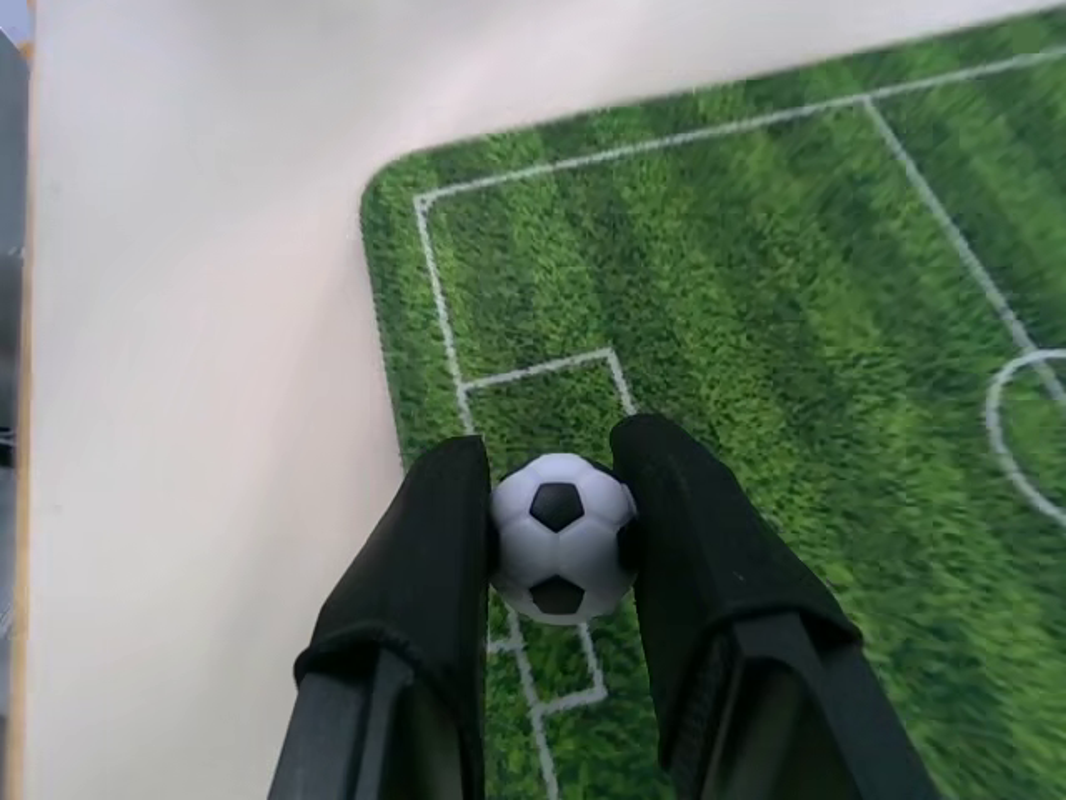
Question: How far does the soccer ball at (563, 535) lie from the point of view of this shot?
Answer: The depth is 8.1 cm.

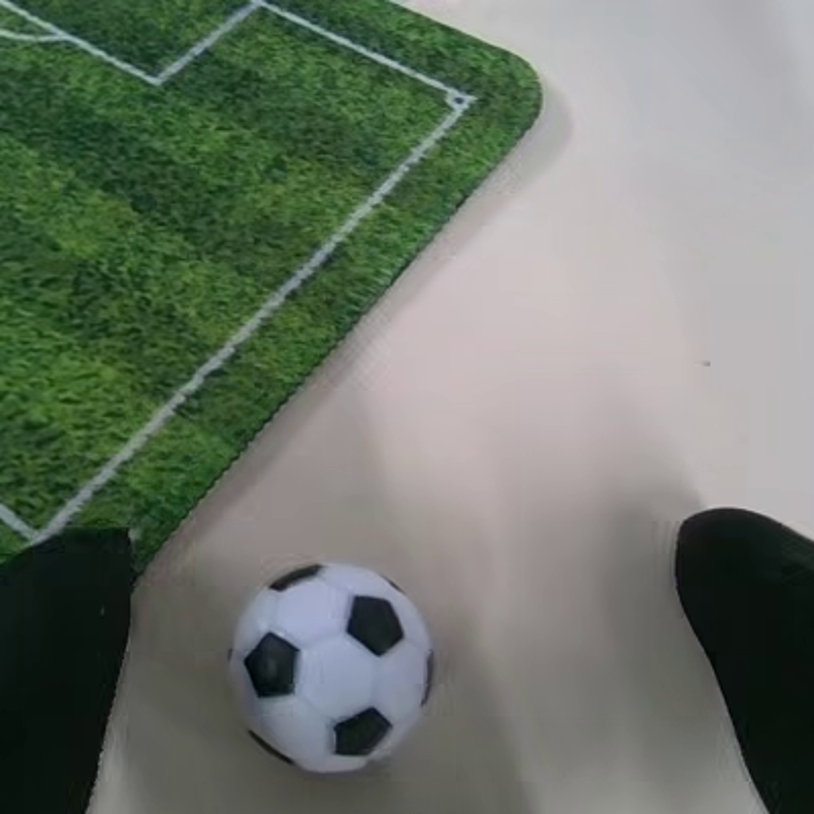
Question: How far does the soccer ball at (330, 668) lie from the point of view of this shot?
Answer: The depth is 8.5 cm.

